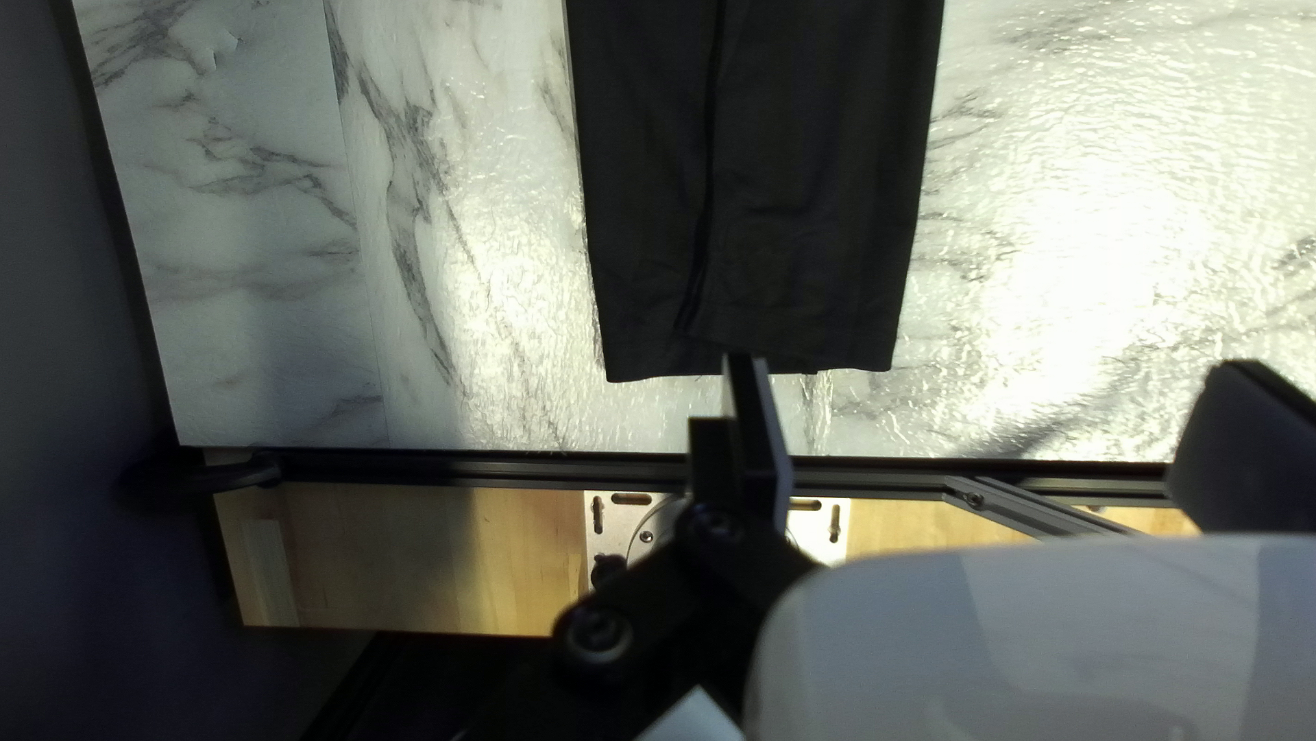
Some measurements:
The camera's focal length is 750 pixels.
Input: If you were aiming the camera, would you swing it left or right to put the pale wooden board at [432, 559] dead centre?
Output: left
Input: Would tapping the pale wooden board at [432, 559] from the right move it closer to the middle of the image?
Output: no
